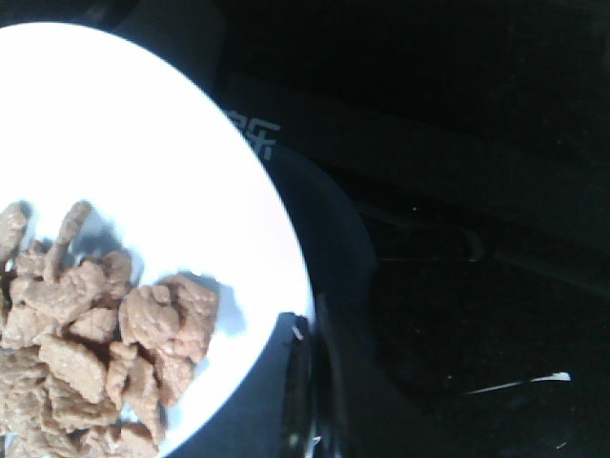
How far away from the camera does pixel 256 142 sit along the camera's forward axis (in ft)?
0.62

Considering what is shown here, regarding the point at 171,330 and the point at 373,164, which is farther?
the point at 373,164

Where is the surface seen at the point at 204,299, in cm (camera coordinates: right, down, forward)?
(-2.8, 2.3, 13.5)

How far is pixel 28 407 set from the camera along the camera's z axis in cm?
14.7

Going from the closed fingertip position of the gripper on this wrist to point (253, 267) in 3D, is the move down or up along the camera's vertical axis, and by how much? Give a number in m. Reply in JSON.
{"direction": "up", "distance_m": 0.019}

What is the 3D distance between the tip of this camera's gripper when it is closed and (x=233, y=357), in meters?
0.03

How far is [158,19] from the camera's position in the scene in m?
0.20

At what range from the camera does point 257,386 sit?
0.08 m

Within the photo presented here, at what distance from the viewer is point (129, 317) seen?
0.14 meters

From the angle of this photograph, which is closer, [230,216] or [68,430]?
[230,216]

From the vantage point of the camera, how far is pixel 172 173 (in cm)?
13.3

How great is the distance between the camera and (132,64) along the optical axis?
0.399ft

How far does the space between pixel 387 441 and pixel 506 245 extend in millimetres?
120

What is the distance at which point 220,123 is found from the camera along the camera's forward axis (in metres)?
0.11

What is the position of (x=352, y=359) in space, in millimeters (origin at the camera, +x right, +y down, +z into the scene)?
(9, 26, 88)

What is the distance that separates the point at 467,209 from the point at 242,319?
9.0cm

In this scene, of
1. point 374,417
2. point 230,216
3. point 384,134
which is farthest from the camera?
point 384,134

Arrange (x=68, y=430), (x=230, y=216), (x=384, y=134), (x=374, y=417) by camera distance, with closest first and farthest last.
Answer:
(x=374, y=417) → (x=230, y=216) → (x=68, y=430) → (x=384, y=134)

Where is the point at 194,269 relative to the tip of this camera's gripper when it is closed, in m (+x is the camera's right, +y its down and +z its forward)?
(-0.034, -0.017, 0.021)

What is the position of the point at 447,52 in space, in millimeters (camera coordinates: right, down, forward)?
(53, -61, 174)

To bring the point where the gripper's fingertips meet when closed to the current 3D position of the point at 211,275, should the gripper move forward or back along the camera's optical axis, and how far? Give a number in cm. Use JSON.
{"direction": "forward", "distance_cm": 1.9}

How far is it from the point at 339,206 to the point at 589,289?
8.8 centimetres

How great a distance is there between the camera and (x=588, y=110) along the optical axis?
0.16 metres

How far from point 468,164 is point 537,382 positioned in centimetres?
7.8

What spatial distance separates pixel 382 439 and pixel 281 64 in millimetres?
154

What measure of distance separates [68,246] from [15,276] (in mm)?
22
